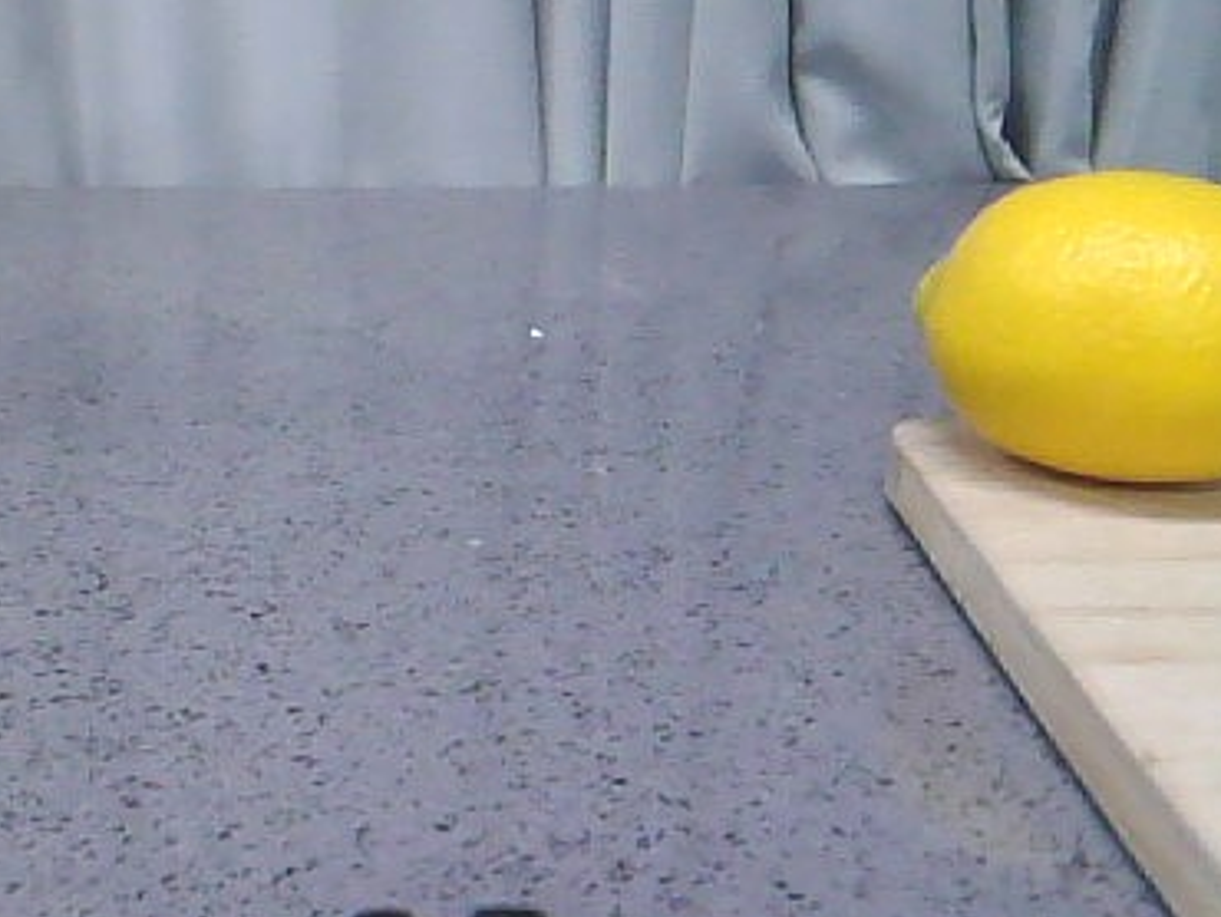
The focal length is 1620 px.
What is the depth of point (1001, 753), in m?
0.29
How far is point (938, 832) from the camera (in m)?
0.27
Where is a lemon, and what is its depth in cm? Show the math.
Position in the image: (1133, 324)
Edges: (1153, 173), (1153, 479)
Apparent size = 479 - 173 = 306 px
Physical size ~ 6.3 cm
Distance from the camera = focal length * physical size / apparent size = 1620 * 6.3 / 306 = 33.4 cm
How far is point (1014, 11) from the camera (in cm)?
66.8
